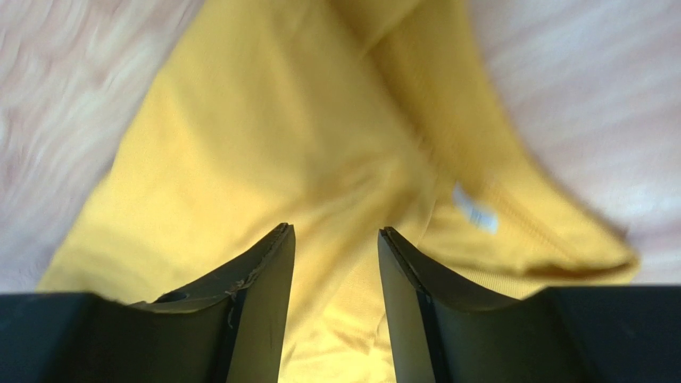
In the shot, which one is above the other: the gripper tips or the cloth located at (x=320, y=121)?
The cloth located at (x=320, y=121).
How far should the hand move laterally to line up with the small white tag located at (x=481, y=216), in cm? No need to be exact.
6 cm to the right.
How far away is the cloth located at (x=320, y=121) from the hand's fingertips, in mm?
47 mm.
